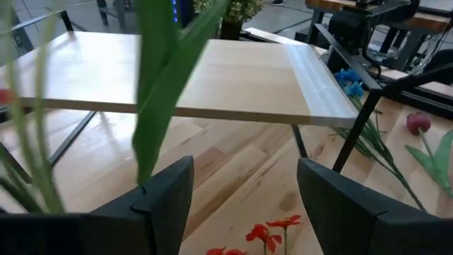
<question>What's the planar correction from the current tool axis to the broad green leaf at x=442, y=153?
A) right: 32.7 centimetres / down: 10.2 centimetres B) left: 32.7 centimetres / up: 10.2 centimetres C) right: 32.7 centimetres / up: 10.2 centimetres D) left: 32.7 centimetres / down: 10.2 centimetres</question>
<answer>A</answer>
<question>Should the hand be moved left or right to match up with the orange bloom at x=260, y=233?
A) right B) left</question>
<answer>A</answer>
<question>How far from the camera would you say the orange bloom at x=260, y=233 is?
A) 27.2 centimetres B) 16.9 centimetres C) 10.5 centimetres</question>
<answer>A</answer>
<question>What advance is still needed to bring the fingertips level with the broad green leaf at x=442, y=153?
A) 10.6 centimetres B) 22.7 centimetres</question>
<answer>B</answer>
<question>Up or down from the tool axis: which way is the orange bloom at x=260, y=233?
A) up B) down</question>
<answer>B</answer>
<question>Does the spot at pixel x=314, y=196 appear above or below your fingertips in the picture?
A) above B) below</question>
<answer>B</answer>
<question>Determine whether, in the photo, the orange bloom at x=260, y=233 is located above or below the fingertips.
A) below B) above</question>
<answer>A</answer>
